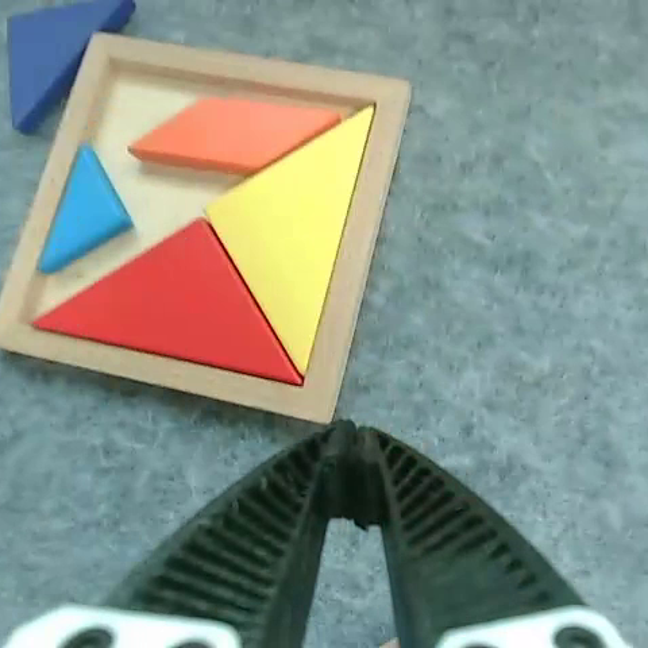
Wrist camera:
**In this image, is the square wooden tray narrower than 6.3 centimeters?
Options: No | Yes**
No

